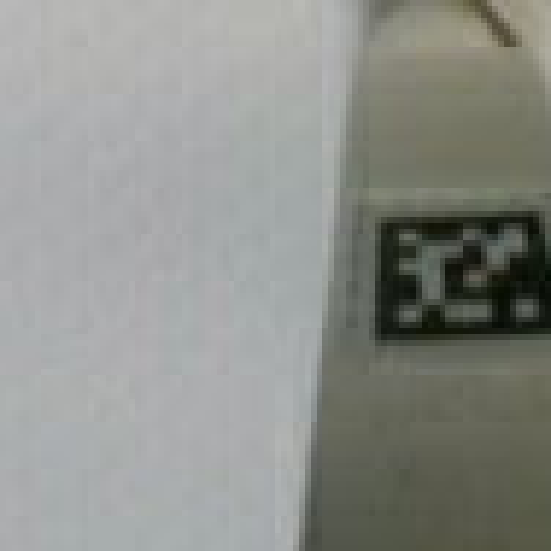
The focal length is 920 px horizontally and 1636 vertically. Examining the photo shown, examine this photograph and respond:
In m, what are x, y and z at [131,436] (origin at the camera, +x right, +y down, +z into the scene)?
(-0.029, 0.019, 0.202)

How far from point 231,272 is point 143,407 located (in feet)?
0.081

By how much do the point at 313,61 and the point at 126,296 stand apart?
0.047 metres

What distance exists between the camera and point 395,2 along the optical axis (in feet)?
0.593

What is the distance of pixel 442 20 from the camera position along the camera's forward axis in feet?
0.541

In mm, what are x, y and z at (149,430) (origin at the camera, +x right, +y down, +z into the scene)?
(-26, 18, 202)

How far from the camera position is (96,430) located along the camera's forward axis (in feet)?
0.666

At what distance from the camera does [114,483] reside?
0.204 metres

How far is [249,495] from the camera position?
0.201m

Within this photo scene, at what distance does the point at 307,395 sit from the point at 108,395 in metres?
0.041

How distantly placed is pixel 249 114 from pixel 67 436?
54 millimetres

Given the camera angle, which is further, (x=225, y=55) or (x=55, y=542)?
(x=55, y=542)

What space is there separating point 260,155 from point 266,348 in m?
0.023

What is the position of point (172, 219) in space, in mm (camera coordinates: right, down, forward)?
(-21, -6, 194)

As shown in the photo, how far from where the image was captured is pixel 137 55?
189 millimetres

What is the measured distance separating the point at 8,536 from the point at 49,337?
0.027 meters

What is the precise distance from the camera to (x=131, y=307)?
0.198 m

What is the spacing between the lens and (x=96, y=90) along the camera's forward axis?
19.2cm

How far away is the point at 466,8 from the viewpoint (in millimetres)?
168
